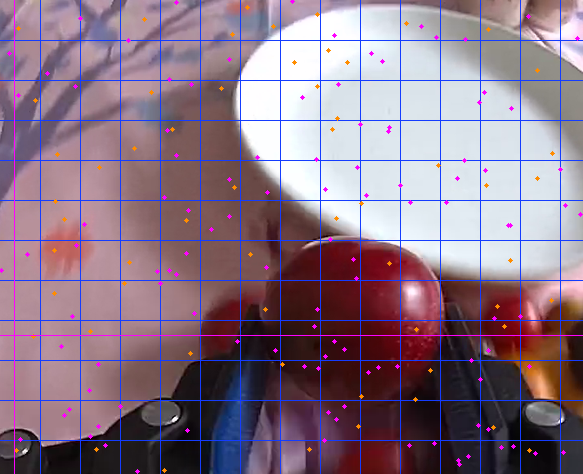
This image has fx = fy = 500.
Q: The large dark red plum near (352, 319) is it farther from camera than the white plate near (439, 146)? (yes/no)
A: no
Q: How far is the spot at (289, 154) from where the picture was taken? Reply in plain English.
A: The range from the camera to the spot at (289, 154) is 10.9 in.
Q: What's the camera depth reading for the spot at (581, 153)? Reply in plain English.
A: The z-distance from the camera to the spot at (581, 153) is 11.6 in.
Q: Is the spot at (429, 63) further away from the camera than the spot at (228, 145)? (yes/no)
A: yes
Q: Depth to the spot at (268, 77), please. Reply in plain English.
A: The camera sees the spot at (268, 77) at a depth of 11.8 in.
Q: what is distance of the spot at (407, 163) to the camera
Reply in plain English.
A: The distance between the lens and the spot at (407, 163) is 11.2 in.
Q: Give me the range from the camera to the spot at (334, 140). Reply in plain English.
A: The range from the camera to the spot at (334, 140) is 11.6 in.
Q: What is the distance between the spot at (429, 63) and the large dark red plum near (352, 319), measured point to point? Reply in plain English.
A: The 3D distance between the spot at (429, 63) and the large dark red plum near (352, 319) comes to 12.0 in.
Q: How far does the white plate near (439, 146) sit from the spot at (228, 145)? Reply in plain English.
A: The 3D distance between the spot at (228, 145) and the white plate near (439, 146) comes to 5.1 in.
